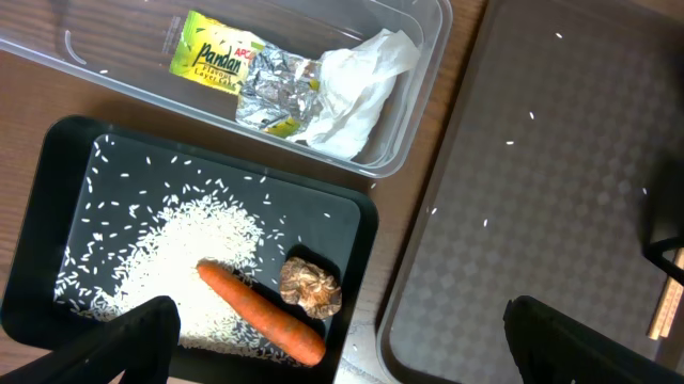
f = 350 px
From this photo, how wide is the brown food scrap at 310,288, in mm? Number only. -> 36
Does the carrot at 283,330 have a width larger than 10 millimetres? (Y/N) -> Y
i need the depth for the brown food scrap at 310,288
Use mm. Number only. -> 304
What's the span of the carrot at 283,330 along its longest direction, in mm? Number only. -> 136
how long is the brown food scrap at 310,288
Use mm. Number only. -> 62
